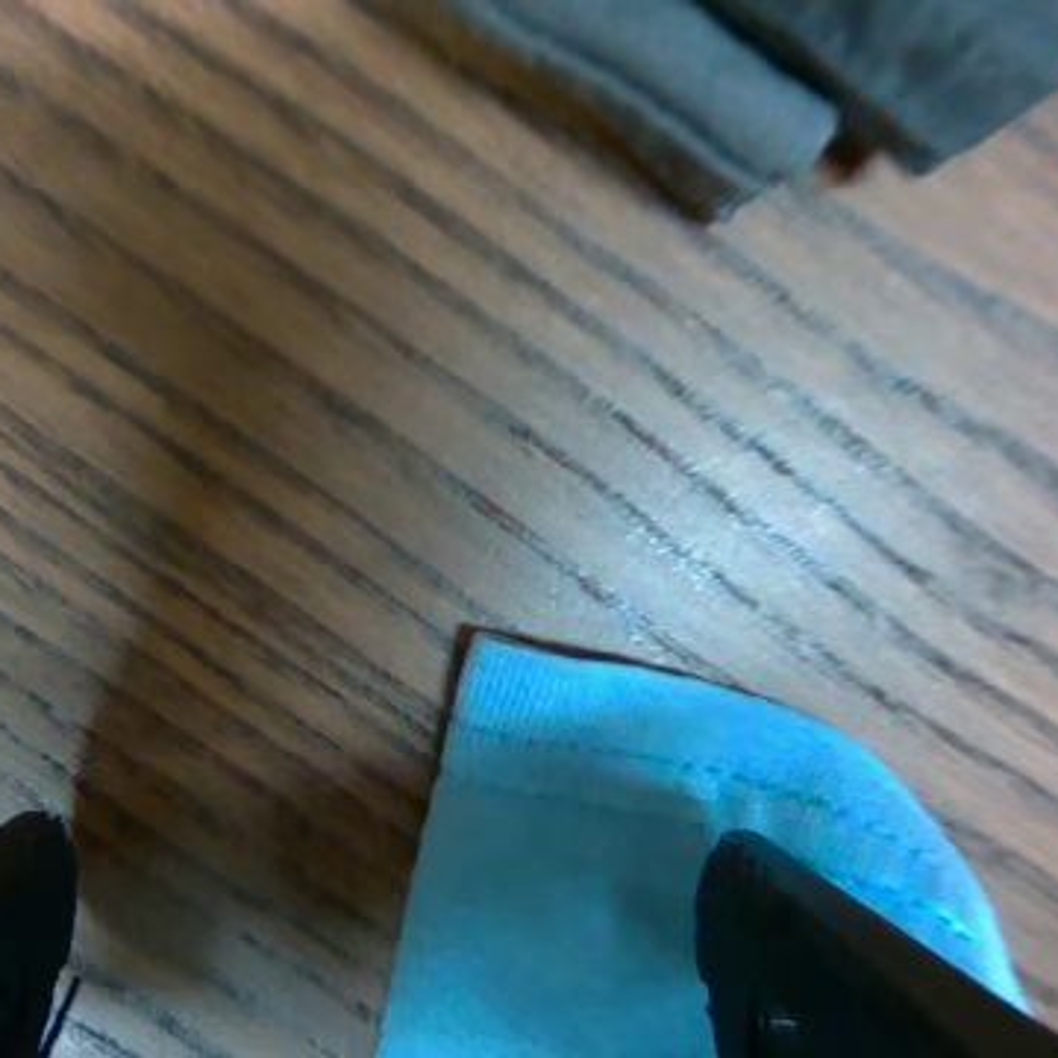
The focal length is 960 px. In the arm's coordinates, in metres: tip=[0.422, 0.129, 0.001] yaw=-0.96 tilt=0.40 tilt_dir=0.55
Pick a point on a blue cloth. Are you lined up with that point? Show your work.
Blue cloth: pixel (615, 762)
Going straight down, the gripper lands at: (383, 842)
Gap right in the image ≈ 0.024 m
Gap up in the image ≈ 0.009 m
Image right, in the arm's axes = (cos(yaw), sin(yaw)) = (cos(-0.96), sin(-0.96)) = (0.574, -0.819)
Image up, in the arm's axes = (-sin(yaw), cos(yaw)) = (0.819, 0.574)
Move = gap right × image right + gap up × image up = 0.024 × (0.574, -0.819) + 0.009 × (0.819, 0.574) = (0.021, -0.014) m
New position = tip + move = (0.422, 0.129) + (0.021, -0.014) = (0.443, 0.115) m
Distance to move = √(0.021² + (-0.014)²) = 0.025 m
Lined up (within 0.02 m)? 0.025 ≥ 0.02, so no
